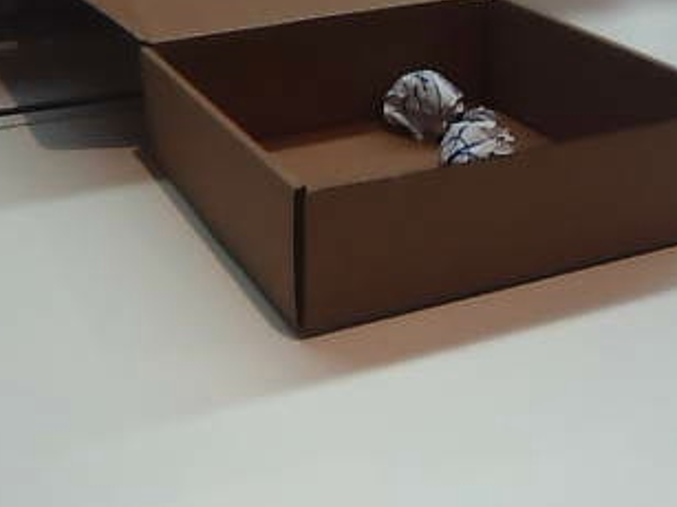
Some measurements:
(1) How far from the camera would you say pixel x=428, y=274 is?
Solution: roughly 39.3 cm
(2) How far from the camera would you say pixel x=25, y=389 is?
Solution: roughly 35.0 cm
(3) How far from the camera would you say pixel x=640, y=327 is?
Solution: roughly 39.3 cm
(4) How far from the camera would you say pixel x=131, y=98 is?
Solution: roughly 59.8 cm
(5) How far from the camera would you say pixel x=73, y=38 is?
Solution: roughly 69.2 cm
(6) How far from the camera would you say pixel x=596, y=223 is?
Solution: roughly 42.0 cm
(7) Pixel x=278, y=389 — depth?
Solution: roughly 35.3 cm
